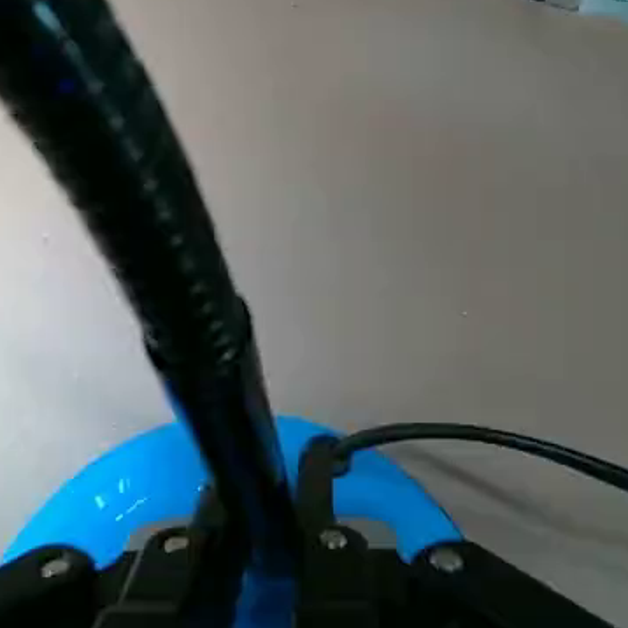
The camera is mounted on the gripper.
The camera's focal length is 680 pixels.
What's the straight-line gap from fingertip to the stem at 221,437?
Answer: 74 millimetres
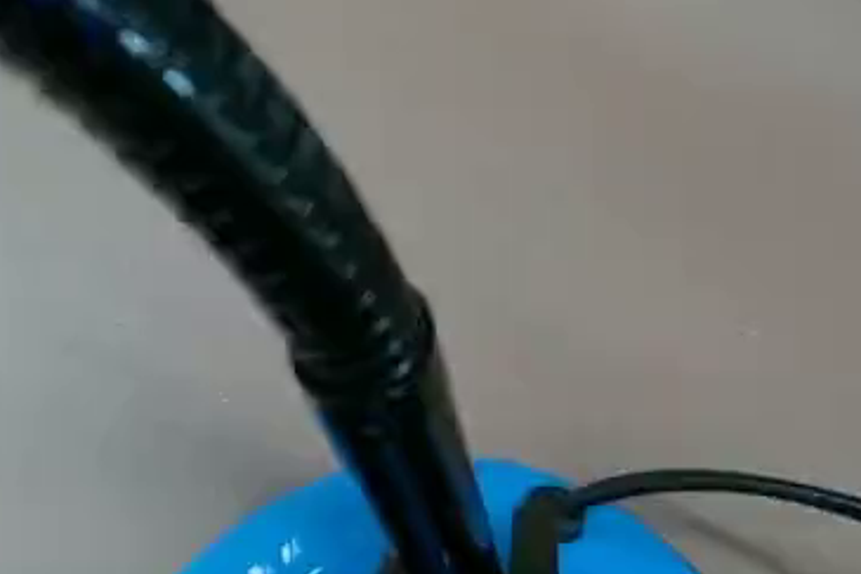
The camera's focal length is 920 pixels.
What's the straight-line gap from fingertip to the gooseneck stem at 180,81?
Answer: 122 millimetres
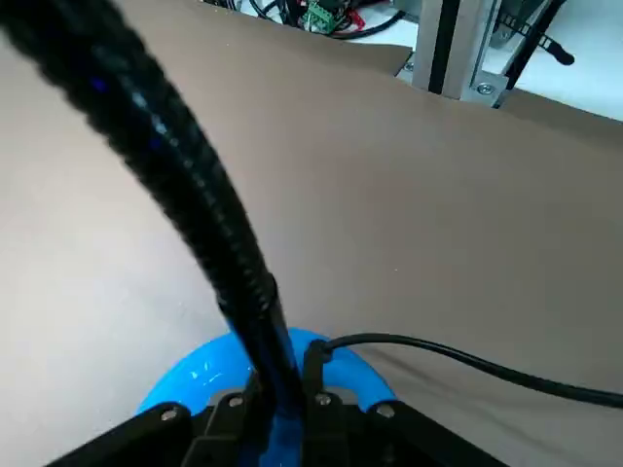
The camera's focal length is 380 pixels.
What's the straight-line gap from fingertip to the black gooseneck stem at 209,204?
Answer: 118 millimetres
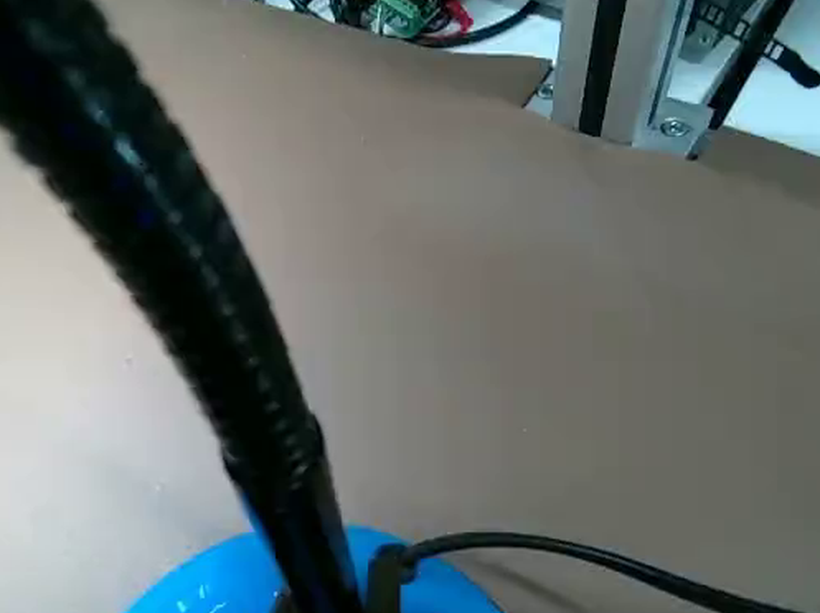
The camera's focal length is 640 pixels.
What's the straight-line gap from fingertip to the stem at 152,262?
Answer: 121 millimetres
